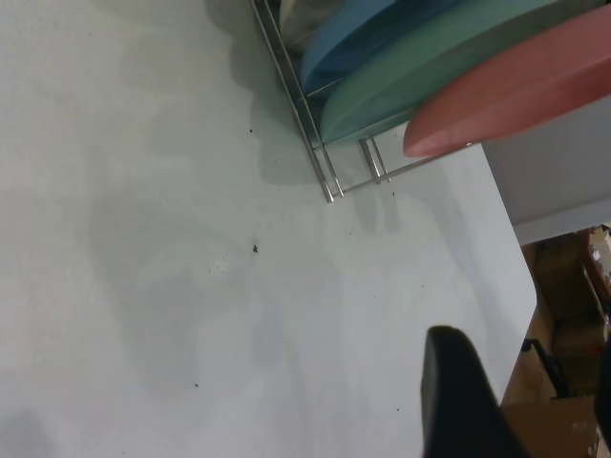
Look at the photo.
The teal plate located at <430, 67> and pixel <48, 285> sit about 20.3 cm from each other.
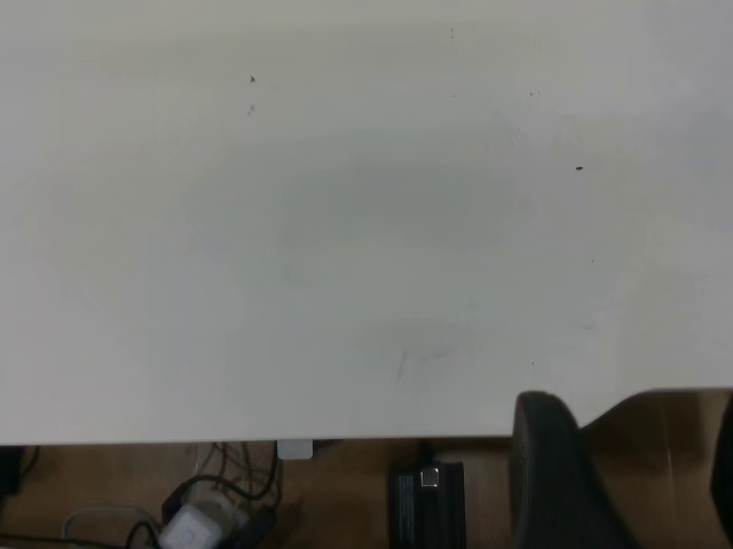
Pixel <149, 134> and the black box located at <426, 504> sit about 87.0 cm from each other.
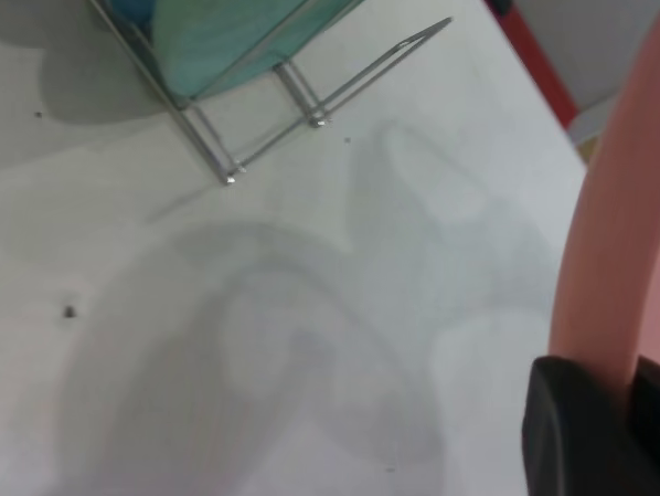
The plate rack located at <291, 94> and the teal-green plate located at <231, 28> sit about 12.0 cm from each other.
